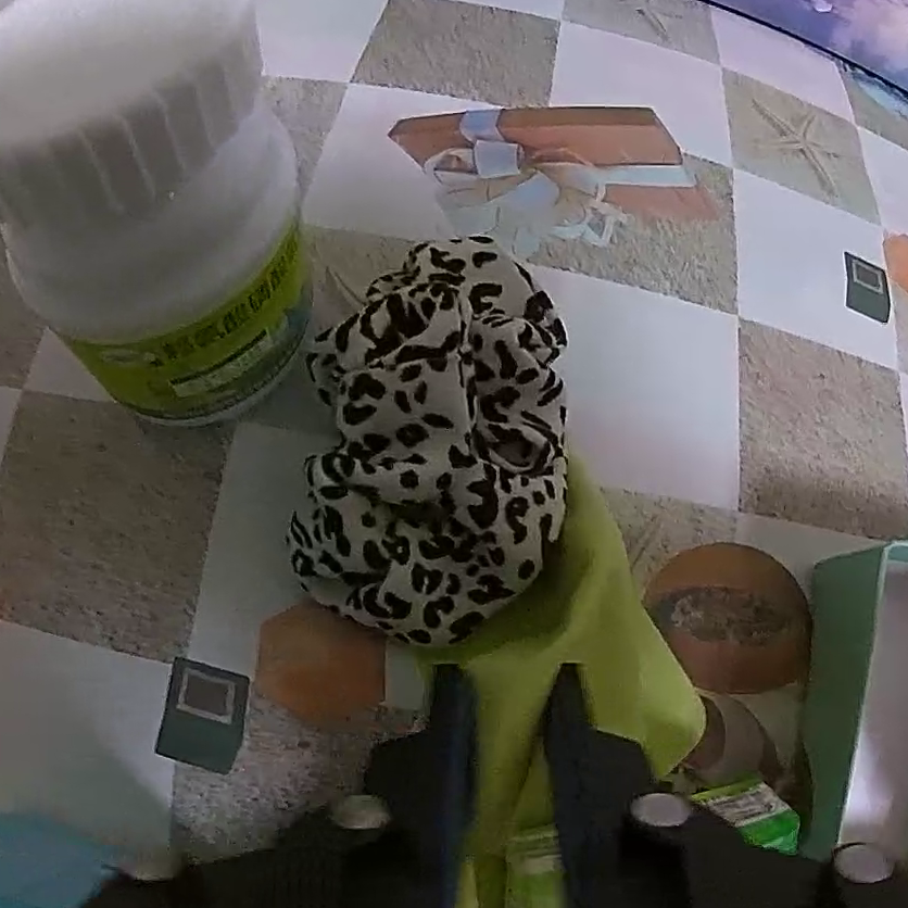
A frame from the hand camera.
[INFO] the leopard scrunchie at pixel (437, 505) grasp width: 1.9 in
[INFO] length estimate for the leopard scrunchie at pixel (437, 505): 3.6 in
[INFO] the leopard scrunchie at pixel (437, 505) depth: 5.0 in
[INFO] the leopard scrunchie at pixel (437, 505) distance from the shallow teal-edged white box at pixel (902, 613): 5.6 in
